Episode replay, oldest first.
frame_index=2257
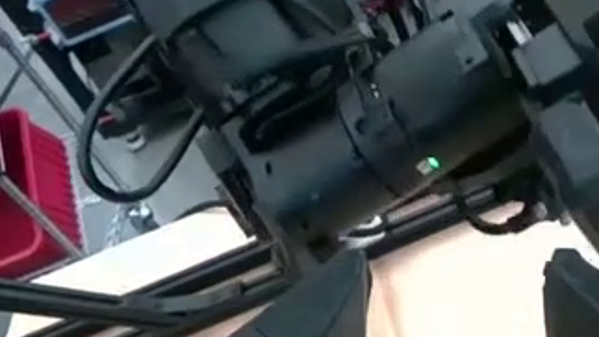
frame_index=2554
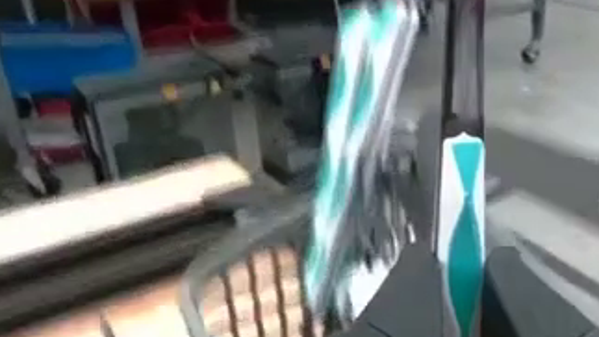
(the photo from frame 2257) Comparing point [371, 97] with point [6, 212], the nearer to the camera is point [371, 97].
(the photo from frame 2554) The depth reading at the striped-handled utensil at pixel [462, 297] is 0.09 m.
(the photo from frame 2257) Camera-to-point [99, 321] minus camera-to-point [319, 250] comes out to 0.31 m.
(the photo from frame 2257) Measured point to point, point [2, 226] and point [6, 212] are 0.04 m apart.
